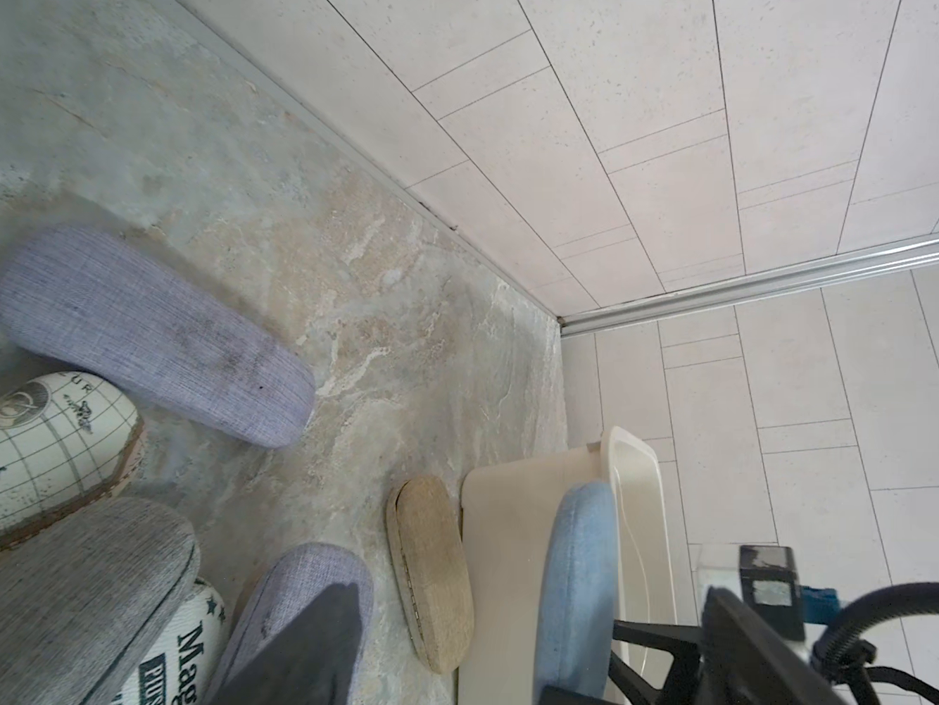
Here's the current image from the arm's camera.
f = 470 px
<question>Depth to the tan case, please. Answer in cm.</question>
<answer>38.1</answer>
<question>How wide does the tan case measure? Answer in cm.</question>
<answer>6.2</answer>
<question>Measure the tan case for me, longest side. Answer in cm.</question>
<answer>16.0</answer>
